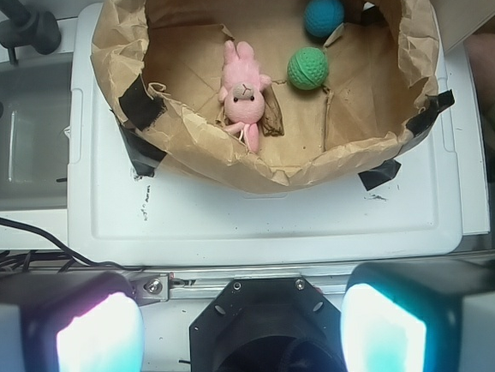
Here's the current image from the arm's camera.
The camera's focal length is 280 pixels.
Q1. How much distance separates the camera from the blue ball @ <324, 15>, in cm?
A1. From the lens, the blue ball @ <324, 15> is about 27.1 centimetres away.

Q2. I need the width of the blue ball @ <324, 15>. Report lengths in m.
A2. Measured across, the blue ball @ <324, 15> comes to 0.040 metres.

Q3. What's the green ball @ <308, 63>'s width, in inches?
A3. To fit around the green ball @ <308, 63>, the fingers should spread 1.5 inches.

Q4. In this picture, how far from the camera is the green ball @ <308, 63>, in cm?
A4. The depth of the green ball @ <308, 63> is 26.1 centimetres.

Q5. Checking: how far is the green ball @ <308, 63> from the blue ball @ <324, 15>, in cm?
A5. distance from the green ball @ <308, 63> to the blue ball @ <324, 15> is roughly 6.0 centimetres

